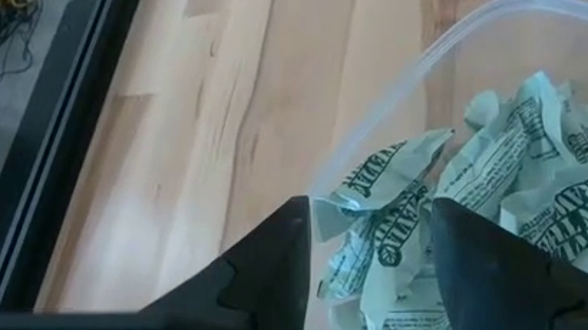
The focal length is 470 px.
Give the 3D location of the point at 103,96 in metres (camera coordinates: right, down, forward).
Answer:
(-0.129, -0.047, 0.323)

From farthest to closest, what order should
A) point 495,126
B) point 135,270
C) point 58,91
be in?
point 58,91 > point 135,270 > point 495,126

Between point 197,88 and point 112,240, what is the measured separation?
0.099 m

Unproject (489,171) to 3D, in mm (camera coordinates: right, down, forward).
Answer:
(59, 2, 137)

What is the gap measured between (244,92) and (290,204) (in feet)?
0.529

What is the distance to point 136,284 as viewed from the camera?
0.252m

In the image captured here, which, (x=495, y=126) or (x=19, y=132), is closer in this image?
(x=495, y=126)

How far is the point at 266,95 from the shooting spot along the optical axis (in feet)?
0.806

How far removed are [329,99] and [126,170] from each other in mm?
138

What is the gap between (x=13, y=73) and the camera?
233.6cm

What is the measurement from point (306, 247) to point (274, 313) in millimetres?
23

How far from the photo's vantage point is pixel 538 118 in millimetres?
134

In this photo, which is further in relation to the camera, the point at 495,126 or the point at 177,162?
the point at 177,162

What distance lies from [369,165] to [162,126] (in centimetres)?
16.7

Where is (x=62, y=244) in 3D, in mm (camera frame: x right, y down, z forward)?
(-141, 48, 297)

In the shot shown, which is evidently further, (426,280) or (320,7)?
(320,7)

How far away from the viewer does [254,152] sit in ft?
0.778

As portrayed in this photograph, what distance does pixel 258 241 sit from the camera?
0.269 feet

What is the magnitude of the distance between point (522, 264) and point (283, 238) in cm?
3.9

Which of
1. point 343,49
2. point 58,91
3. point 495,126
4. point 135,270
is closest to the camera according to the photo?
point 495,126

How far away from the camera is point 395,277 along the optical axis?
14.2cm

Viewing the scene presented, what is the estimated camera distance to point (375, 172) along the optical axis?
5.93 inches

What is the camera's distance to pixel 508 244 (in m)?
0.078
